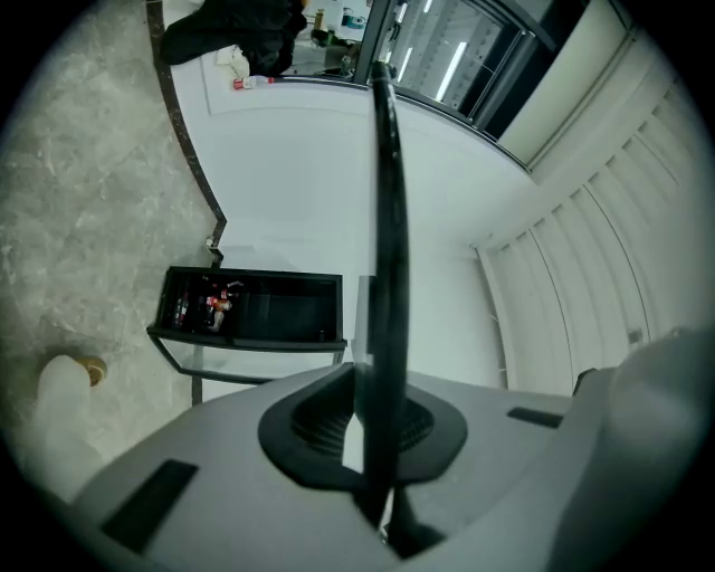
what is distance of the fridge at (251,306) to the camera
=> Roughly 1006 mm.
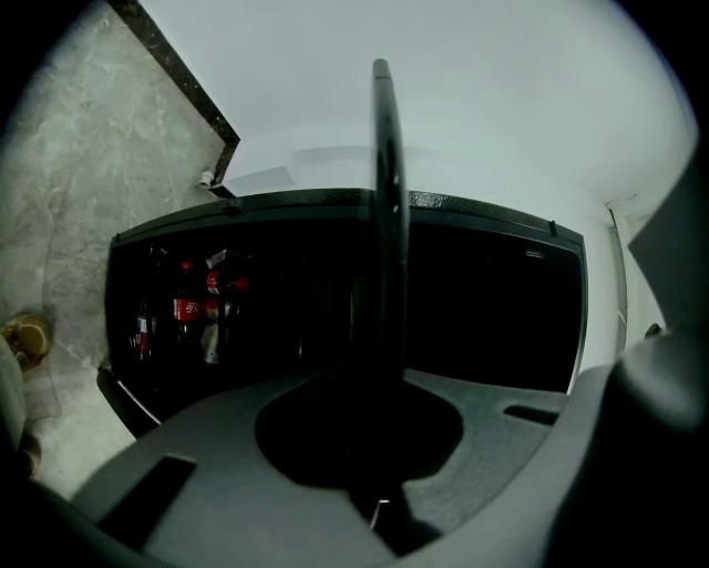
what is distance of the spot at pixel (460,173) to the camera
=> Roughly 510 mm.
